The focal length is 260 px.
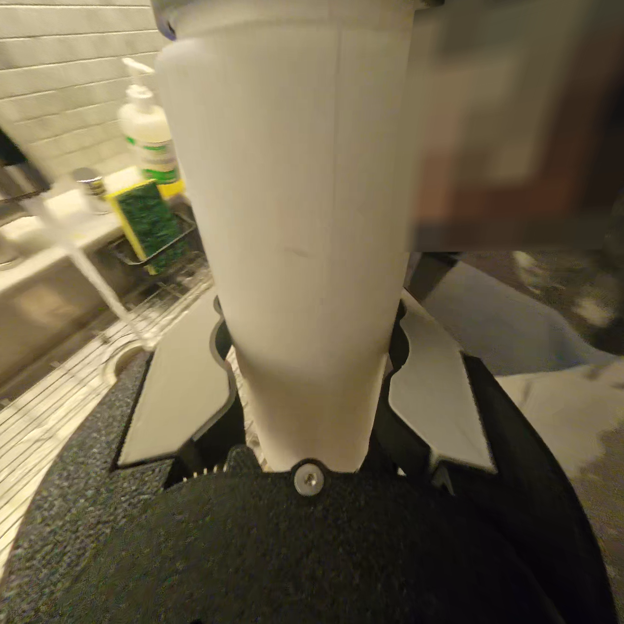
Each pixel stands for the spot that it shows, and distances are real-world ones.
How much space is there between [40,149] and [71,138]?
5.0 cm

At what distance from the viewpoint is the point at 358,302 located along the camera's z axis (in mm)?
78

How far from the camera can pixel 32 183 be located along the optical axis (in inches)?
6.82

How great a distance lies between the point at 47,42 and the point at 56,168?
6.50 inches

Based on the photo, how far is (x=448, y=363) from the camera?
0.085 meters

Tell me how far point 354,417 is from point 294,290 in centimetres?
6.9

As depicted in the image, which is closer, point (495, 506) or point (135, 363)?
point (495, 506)

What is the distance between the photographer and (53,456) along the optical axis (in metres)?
0.401

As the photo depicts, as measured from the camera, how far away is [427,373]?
0.265 ft

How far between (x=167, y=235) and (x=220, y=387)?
0.540m

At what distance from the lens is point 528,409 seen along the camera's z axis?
21.8 centimetres

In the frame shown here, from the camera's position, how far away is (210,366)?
83 mm

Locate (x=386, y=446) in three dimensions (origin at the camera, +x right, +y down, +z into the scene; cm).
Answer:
(2.1, 3.9, 7.6)

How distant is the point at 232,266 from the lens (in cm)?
7.4

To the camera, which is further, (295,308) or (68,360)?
(68,360)

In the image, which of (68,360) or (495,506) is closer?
(495,506)

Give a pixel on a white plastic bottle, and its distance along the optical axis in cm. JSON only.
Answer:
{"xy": [297, 169], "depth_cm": 5.5}

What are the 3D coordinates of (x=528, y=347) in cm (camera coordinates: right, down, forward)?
(142.3, 23.4, 171.8)

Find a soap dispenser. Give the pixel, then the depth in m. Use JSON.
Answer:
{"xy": [148, 128], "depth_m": 0.425}
